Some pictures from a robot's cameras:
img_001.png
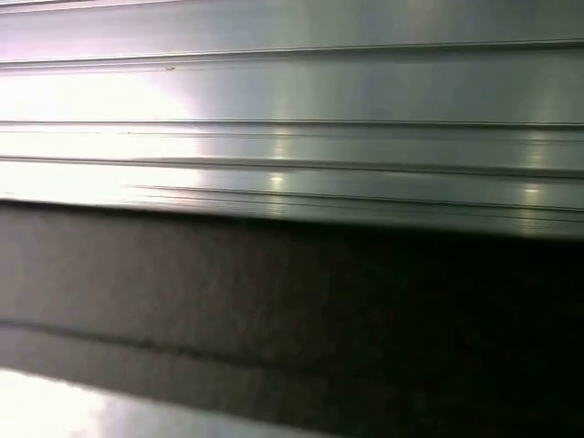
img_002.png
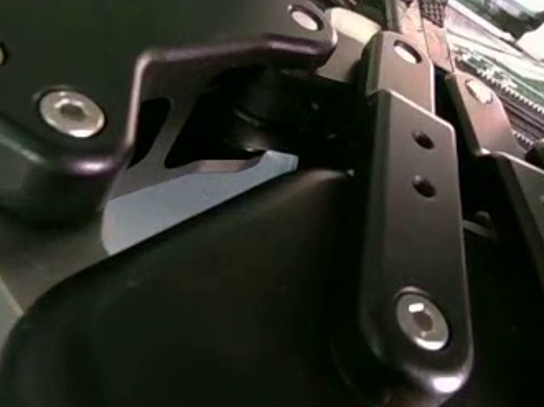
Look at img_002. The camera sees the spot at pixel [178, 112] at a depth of 10.4 cm.
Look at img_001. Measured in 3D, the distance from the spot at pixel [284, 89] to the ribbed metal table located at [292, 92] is 0.5 cm.
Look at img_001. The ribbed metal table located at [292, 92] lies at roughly 19.2 cm from the camera.
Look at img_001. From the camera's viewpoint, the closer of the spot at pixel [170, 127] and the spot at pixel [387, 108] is the spot at pixel [387, 108].
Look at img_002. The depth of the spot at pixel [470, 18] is 15.1 cm.
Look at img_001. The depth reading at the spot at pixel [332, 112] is 18.7 cm.
